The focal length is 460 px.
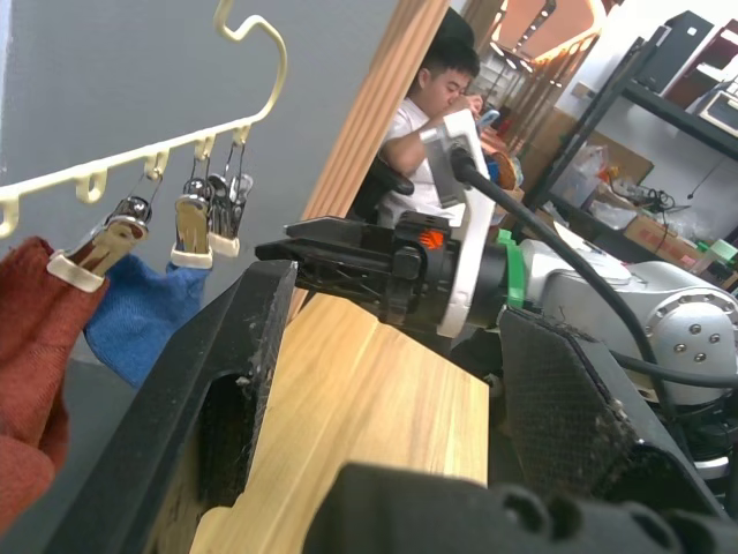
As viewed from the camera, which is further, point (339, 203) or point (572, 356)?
point (339, 203)

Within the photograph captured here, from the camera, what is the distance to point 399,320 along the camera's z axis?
23.6cm

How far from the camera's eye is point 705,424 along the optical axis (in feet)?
0.749

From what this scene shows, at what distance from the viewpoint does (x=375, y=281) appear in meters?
0.226

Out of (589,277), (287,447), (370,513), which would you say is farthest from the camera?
(287,447)

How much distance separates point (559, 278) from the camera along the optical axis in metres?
0.239

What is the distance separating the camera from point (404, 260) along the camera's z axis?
0.715 ft

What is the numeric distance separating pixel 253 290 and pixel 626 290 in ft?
0.708

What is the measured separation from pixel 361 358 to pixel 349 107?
311mm

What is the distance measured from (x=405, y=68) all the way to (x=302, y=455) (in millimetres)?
420

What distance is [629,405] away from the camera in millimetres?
66

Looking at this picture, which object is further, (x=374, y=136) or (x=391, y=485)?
(x=374, y=136)

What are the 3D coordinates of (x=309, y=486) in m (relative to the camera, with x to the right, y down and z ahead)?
(-0.055, 0.196, 0.423)

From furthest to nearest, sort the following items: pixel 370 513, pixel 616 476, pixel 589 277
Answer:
pixel 589 277 > pixel 616 476 > pixel 370 513

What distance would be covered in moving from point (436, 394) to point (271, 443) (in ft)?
0.741

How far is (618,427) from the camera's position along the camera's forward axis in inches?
2.49

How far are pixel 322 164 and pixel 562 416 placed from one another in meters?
0.496

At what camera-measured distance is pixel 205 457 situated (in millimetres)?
64

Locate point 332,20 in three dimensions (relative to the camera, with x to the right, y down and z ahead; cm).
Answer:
(-3.6, -25.7, 45.6)

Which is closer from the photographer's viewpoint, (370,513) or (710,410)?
(370,513)

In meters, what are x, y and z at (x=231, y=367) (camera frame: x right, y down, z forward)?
(-0.019, 0.013, 0.063)

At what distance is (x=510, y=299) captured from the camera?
236 mm

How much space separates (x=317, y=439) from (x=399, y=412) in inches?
4.34
